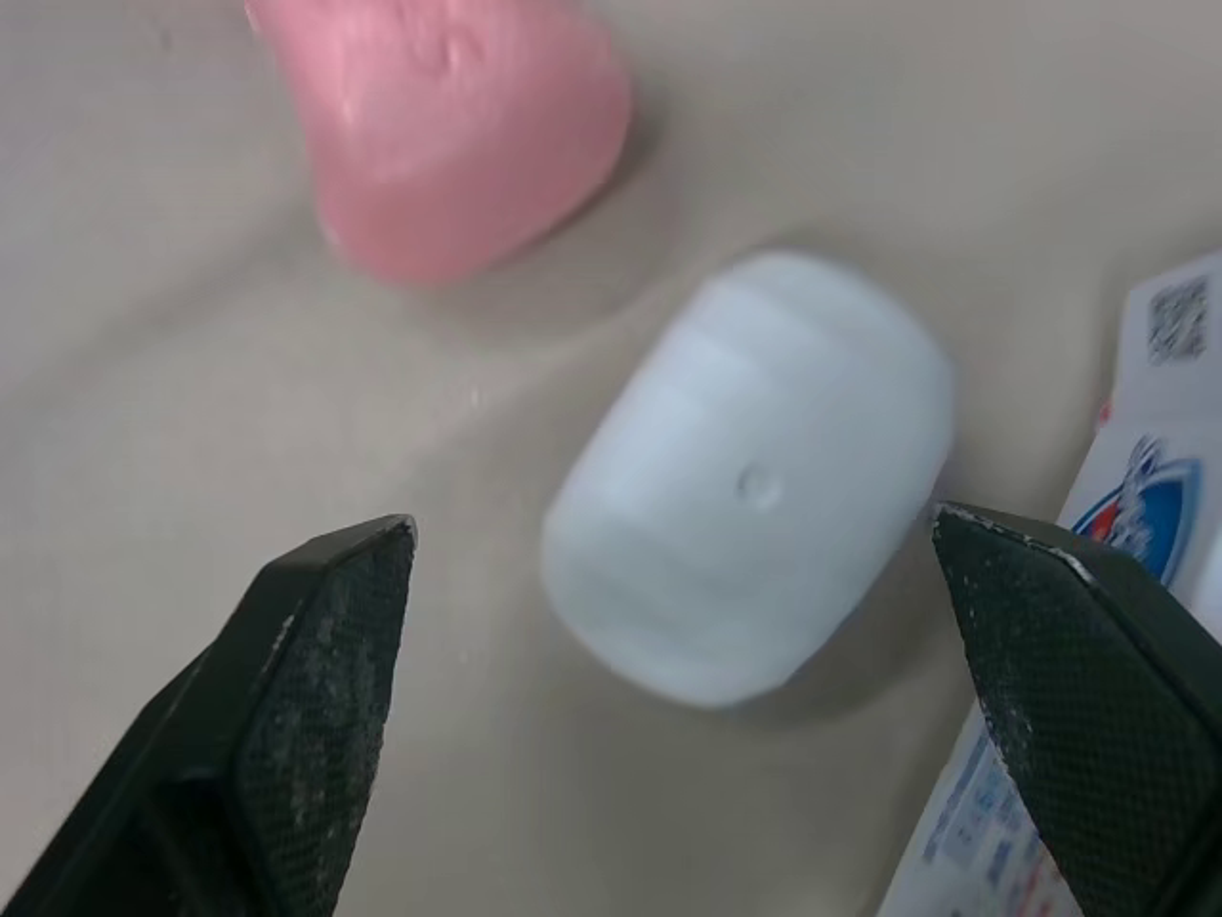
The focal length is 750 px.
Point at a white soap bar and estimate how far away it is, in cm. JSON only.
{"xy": [757, 476], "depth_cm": 9.0}
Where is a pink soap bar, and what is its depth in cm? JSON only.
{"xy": [464, 123], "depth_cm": 9.4}
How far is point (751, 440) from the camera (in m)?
0.09
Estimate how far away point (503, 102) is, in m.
0.09
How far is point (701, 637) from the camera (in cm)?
9.2
